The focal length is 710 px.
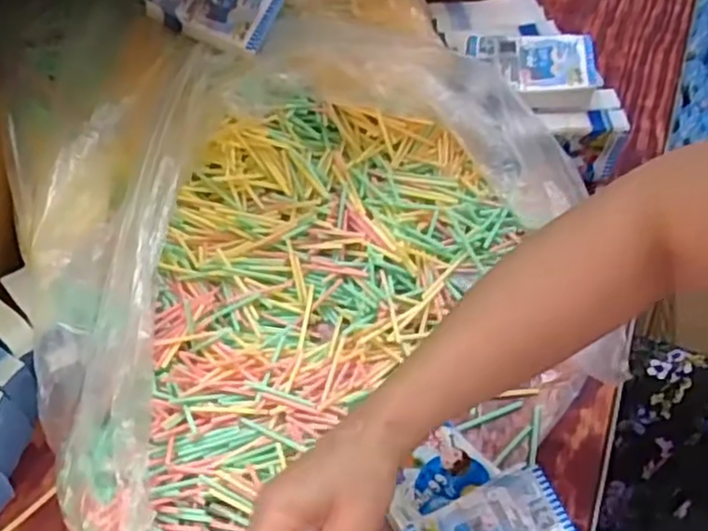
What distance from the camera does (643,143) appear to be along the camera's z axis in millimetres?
703

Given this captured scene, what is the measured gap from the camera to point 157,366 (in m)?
0.542

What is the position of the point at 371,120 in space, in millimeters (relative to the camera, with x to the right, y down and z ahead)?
(15, -130, 645)

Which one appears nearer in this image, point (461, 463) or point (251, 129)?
point (461, 463)

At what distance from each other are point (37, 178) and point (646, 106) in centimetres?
58.5

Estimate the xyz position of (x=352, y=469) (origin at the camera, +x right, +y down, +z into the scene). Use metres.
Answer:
(-0.001, 0.113, 0.390)

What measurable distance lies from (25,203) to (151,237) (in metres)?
0.123

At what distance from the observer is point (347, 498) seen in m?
0.384

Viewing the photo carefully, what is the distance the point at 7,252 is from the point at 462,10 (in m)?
0.484

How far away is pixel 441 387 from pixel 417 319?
17.5cm

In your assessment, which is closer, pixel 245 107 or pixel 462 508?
pixel 462 508

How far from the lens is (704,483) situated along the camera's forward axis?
550 mm

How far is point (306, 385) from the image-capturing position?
1.770ft

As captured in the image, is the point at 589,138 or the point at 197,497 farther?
the point at 589,138

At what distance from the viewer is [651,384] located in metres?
0.620

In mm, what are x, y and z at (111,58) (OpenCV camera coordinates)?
(-218, -186, 627)

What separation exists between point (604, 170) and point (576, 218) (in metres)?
0.269

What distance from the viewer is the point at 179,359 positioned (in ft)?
1.796

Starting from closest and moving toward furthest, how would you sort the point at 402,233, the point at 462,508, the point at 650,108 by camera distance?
the point at 462,508 < the point at 402,233 < the point at 650,108

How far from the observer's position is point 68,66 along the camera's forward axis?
2.010ft

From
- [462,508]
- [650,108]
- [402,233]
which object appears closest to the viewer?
[462,508]

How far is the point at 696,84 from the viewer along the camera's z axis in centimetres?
89.6

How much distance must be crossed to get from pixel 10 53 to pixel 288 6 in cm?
25.3
